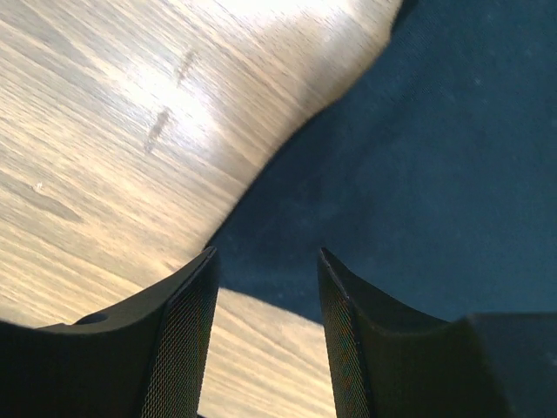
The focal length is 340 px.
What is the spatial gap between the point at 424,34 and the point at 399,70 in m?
0.02

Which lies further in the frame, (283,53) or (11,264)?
(11,264)

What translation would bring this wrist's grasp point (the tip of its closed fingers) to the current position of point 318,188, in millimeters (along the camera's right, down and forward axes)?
(25, -31, 21)

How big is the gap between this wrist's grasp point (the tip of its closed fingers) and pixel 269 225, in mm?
33

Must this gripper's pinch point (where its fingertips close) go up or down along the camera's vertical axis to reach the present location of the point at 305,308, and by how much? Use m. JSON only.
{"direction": "down", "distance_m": 0.039}

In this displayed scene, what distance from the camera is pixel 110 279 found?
196 mm

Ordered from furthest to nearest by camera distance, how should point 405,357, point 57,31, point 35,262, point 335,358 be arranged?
point 35,262, point 57,31, point 335,358, point 405,357

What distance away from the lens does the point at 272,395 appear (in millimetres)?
244

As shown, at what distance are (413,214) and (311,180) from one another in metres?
0.06

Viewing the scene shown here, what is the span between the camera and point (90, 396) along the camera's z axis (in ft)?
0.18

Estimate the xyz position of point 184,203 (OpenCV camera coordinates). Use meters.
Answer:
(-0.049, -0.005, 0.175)

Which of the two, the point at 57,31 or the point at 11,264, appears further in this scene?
the point at 11,264

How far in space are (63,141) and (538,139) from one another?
0.737 ft

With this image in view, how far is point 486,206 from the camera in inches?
6.91

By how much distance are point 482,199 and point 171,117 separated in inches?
6.26

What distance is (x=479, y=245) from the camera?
0.19m

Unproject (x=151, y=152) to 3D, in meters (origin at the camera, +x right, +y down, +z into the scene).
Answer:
(-0.062, -0.029, 0.163)

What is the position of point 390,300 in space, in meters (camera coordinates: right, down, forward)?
(0.029, 0.023, 0.090)

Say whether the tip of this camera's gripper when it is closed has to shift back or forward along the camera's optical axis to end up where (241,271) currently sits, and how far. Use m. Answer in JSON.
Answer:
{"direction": "forward", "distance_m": 0.043}

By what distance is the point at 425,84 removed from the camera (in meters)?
0.15

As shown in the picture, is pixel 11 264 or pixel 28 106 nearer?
pixel 28 106

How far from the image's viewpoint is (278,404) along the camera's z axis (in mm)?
249

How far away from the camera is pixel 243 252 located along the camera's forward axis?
187 millimetres

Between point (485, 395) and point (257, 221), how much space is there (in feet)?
0.49

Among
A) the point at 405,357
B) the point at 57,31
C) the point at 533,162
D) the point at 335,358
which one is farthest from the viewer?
the point at 533,162

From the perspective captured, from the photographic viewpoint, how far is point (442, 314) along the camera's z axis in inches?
8.25
